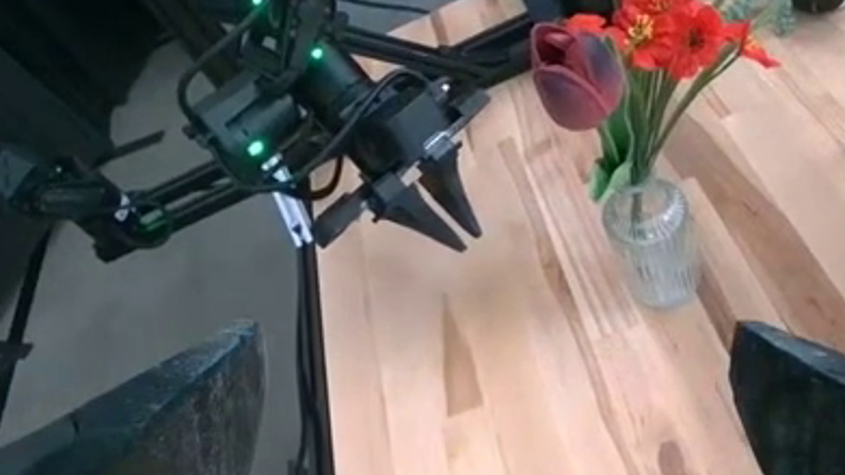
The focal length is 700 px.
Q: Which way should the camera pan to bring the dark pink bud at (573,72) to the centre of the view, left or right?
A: Right
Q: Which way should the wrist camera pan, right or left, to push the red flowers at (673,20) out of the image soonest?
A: Left
